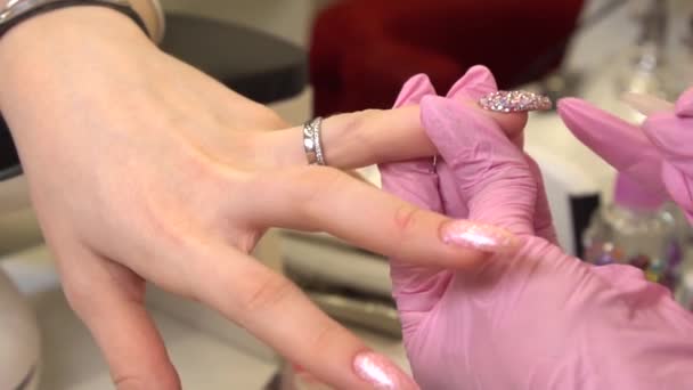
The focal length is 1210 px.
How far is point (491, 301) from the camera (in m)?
0.39
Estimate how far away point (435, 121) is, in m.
0.40
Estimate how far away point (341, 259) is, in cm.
61.8
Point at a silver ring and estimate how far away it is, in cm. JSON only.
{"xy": [314, 141], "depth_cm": 43.6}
